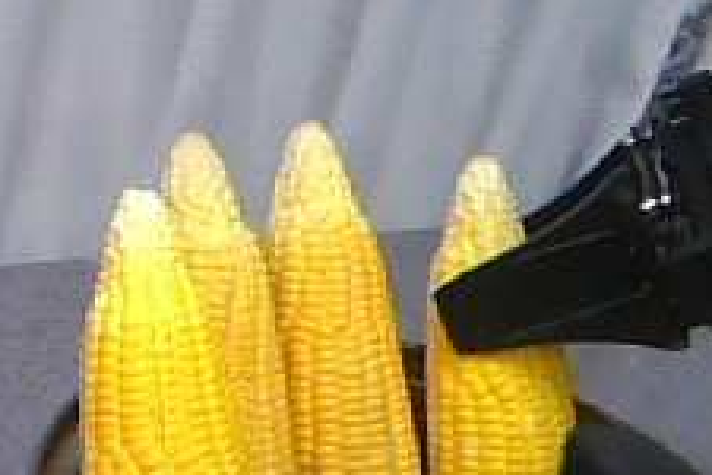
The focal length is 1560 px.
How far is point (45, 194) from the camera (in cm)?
83.5
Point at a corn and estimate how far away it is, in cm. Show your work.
Pixel: (333, 299)
Edges: (293, 419), (410, 406)
Apparent size = √((410 - 293)² + (419 - 406)²) = 118 px
Real size ≈ 3.7 cm
Depth = focal length × real size / apparent size = 1560 × 3.7 / 118 = 48.9 cm
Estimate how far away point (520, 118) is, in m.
0.98
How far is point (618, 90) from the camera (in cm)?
102.5
